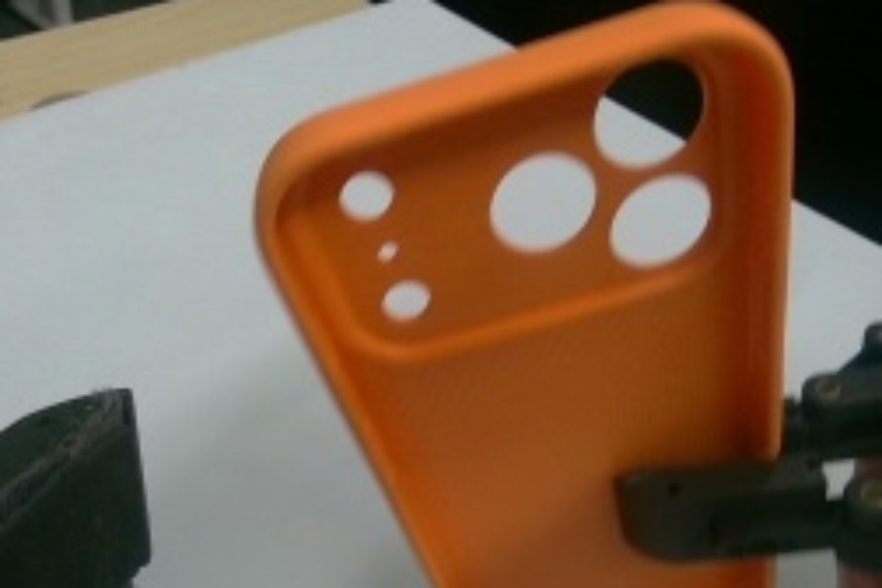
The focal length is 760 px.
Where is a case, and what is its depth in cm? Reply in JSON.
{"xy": [547, 421], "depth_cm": 14.0}
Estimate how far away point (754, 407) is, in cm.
14.4
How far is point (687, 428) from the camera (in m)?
0.146
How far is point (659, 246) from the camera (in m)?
0.374
